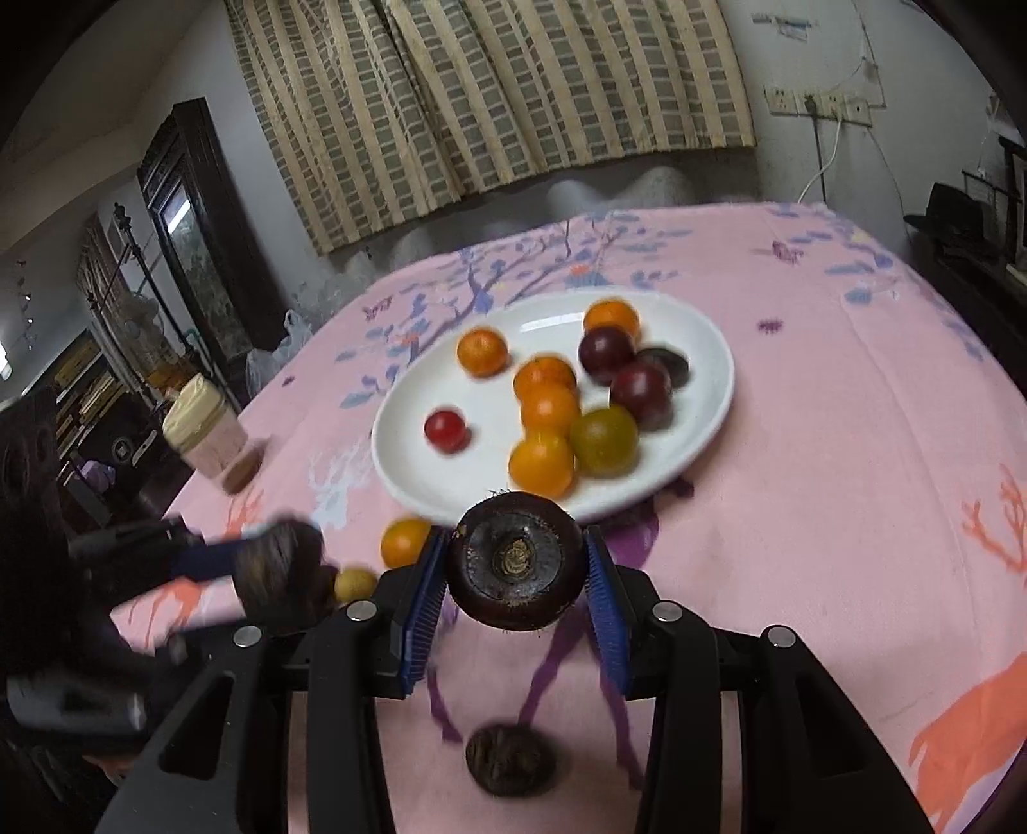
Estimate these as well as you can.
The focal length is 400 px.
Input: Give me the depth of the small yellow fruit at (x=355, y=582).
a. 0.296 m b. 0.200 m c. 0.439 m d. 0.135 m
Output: b
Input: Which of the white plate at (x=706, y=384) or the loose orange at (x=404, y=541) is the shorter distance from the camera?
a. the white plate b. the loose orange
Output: b
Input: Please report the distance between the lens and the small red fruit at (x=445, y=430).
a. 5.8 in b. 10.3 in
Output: b
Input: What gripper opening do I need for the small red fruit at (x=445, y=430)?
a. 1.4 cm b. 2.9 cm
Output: b
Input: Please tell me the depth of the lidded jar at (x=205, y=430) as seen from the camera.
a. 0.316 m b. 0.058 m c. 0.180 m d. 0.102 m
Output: a
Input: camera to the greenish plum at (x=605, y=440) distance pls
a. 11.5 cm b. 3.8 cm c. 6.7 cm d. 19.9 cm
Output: d
